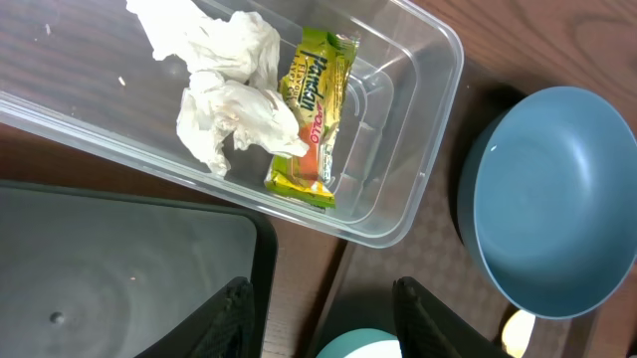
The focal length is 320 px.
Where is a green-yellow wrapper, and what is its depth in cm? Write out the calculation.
Position in the image: (313, 88)
Edge pixels: (299, 198), (324, 31)
Size in the image = sqrt((324 - 299)**2 + (198 - 31)**2) = 169 px
Actual size ~ 11.6 cm
Distance from the camera = focal length * actual size / size in the image = 320 * 11.6 / 169 = 22.0 cm
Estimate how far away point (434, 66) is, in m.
0.20
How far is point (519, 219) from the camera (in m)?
0.32
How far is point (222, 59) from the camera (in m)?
0.21
